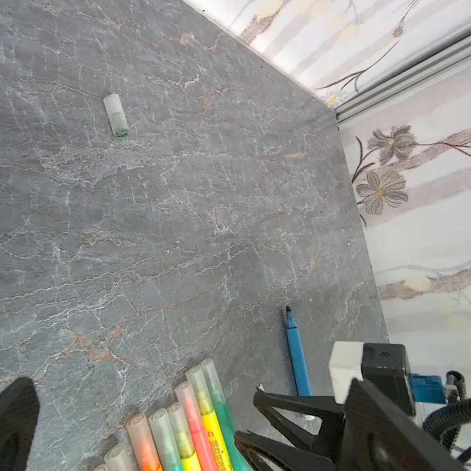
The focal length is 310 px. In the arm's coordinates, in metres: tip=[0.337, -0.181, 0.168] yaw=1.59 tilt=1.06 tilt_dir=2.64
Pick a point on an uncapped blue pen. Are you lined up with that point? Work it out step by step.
Uncapped blue pen: at (297, 355)
Going straight down, the gripper lands at: (27, 374)
Offset right in the picture ≈ 0.300 m
Offset up in the picture ≈ 0.009 m
Picture right, in the arm's axes = (cos(yaw), sin(yaw)) = (cos(1.59), sin(1.59)) = (-0.019, 1.000)
Picture up, in the arm's axes = (-sin(yaw), cos(yaw)) = (-1.000, -0.019)
Move = offset right × picture right + offset up × picture up = 0.300 × (-0.019, 1.000) + 0.009 × (-1.000, -0.019) = (-0.015, 0.300) m
New position = tip + move = (0.337, -0.181) + (-0.015, 0.300) = (0.322, 0.119) m
Length of the move = √((-0.015)² + 0.300²) = 0.300 m
Lined up (within 0.02 m)? 0.300 ≥ 0.02, so no
